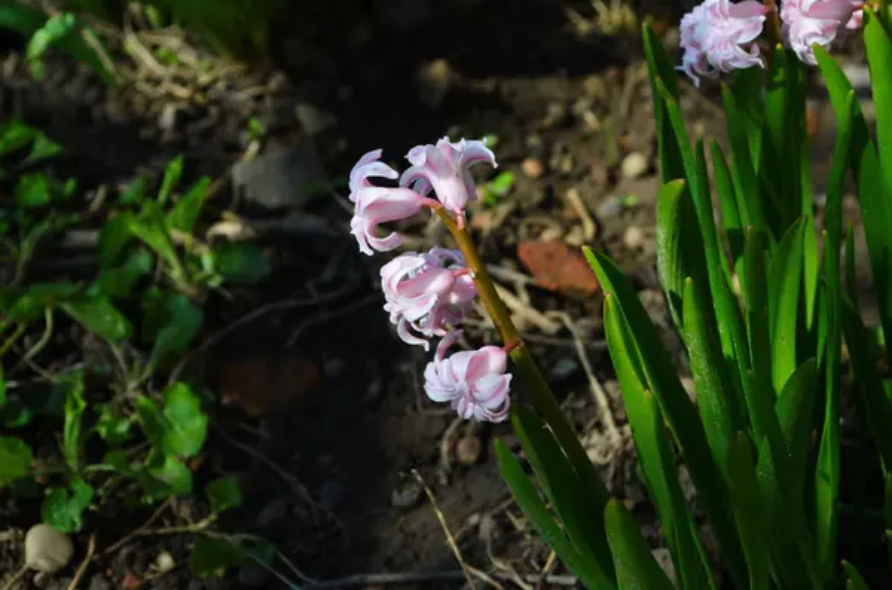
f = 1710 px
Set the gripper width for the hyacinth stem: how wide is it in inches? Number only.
0.3

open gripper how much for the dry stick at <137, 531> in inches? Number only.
0.1

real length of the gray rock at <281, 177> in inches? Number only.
2.4

